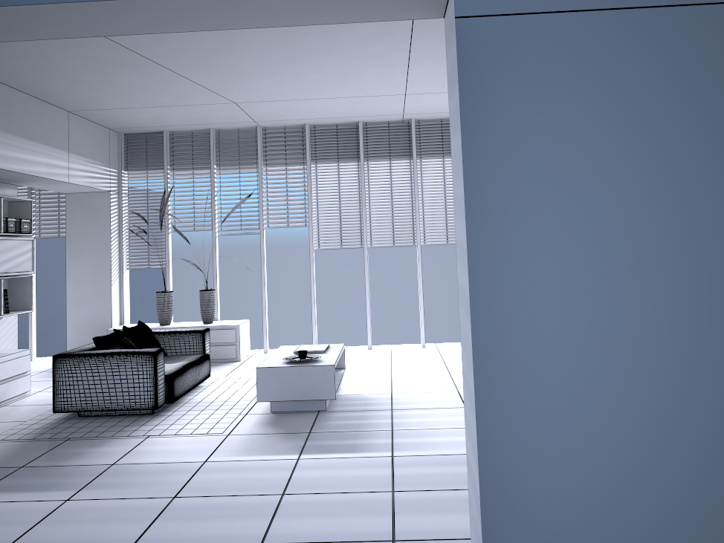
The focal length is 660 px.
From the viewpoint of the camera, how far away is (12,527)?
11.3 ft

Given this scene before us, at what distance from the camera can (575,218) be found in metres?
2.51

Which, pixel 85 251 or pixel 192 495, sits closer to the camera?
pixel 192 495

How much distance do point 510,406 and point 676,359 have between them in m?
0.65

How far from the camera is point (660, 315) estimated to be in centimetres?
251

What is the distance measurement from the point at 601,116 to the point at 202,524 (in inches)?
105

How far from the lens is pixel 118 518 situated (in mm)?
3501

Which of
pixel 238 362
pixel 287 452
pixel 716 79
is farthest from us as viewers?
pixel 238 362

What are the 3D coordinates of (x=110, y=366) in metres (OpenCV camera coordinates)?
(-2.09, 0.78, 5.55)

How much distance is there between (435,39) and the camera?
533cm

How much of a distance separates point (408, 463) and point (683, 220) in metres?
2.36

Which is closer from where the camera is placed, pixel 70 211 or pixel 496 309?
pixel 496 309

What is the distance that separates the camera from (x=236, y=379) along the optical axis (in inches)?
280

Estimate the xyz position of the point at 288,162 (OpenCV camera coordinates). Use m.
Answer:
(-1.04, -1.53, 9.06)

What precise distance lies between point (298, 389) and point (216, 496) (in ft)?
5.86

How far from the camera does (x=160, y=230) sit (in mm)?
8972

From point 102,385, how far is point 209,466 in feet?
5.80

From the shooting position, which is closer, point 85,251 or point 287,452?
point 287,452

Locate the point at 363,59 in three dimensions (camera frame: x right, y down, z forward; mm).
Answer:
(10, -1936, 5835)

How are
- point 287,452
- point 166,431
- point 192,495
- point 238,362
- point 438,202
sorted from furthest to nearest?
1. point 438,202
2. point 238,362
3. point 166,431
4. point 287,452
5. point 192,495

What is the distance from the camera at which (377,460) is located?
13.9ft

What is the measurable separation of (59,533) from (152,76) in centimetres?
420

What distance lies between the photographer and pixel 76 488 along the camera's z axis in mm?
3978
